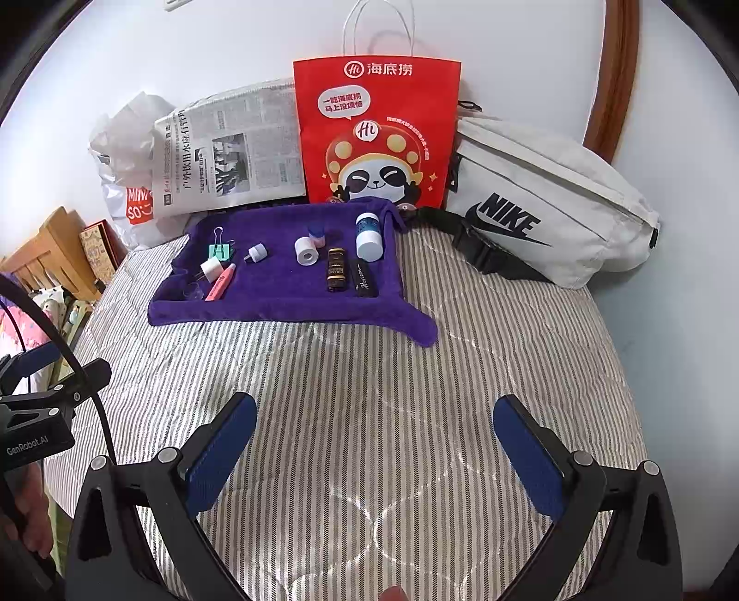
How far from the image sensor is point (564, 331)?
32.4cm

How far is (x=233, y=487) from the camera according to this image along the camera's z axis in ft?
0.694

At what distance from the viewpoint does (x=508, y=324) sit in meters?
0.331

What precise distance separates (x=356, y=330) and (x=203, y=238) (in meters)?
0.320

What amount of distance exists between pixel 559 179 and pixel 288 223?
1.358 feet

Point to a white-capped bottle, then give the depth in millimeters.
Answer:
(368,237), 371 millimeters

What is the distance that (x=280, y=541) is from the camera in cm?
18.3

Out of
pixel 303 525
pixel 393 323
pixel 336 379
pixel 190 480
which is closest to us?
pixel 190 480

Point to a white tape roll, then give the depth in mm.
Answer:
(306, 251), 370 mm

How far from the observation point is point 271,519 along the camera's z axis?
19.5cm

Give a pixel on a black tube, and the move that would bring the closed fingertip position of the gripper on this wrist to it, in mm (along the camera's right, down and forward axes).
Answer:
(365, 278), offset (-14, -82, 228)

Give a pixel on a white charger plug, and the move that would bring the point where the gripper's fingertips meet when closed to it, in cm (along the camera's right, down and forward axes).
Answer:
[210,269], offset (-23.8, -10.0, 22.7)

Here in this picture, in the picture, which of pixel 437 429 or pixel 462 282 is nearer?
pixel 437 429

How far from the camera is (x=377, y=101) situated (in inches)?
12.42

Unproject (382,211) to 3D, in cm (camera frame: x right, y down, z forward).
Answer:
(1.0, -15.9, 42.1)

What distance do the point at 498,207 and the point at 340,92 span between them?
0.280 metres

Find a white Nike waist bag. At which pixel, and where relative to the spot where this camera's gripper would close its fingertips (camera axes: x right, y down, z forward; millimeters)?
(550,204), offset (232, -183, 178)

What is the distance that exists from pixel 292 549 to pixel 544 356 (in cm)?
34.3

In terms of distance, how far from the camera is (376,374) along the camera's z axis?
29.3 centimetres

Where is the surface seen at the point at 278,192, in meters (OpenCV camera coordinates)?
(-0.163, -0.203, 0.425)

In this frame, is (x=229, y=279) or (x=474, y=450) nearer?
(x=474, y=450)

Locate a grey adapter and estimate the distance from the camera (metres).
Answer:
(257,252), 0.380 metres

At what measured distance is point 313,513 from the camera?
20.3 centimetres
